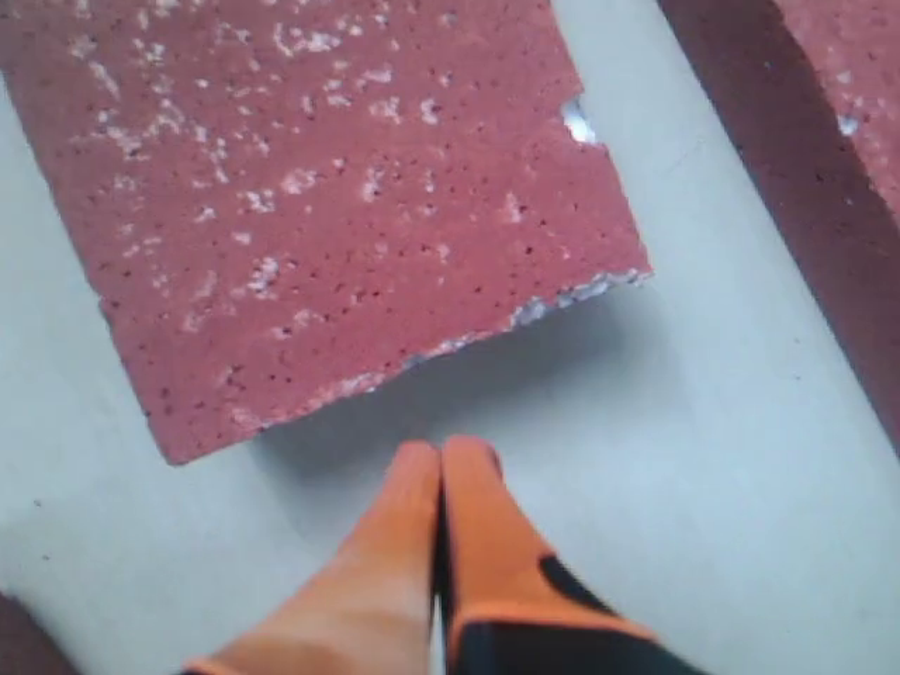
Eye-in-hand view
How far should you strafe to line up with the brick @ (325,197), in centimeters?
Left by 2.6 cm.
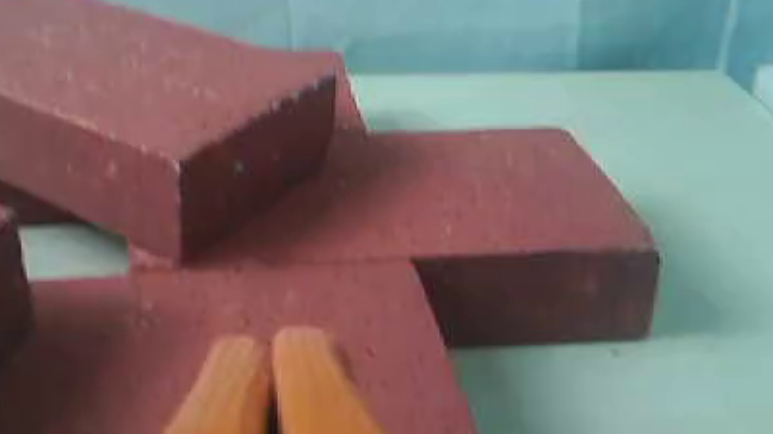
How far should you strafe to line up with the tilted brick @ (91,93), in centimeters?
Left by 8.2 cm.
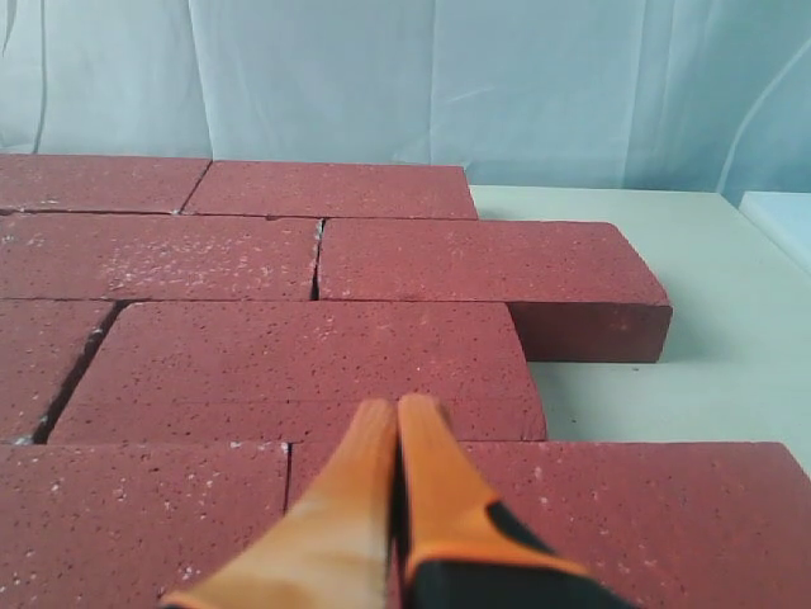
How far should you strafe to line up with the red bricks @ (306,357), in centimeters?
Left by 5.2 cm.
